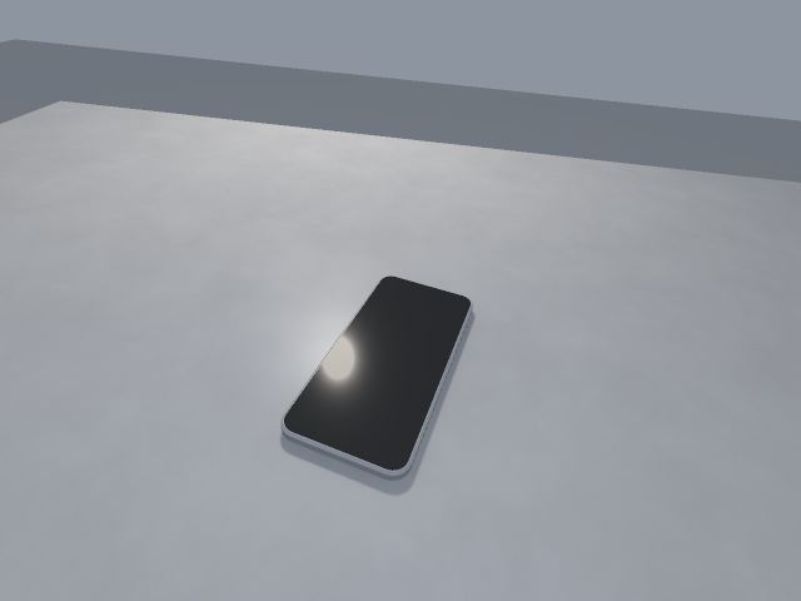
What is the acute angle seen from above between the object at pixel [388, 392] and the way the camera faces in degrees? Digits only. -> 17
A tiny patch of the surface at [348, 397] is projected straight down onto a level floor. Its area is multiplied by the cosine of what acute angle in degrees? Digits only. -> 0
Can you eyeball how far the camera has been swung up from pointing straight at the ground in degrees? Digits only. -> 50
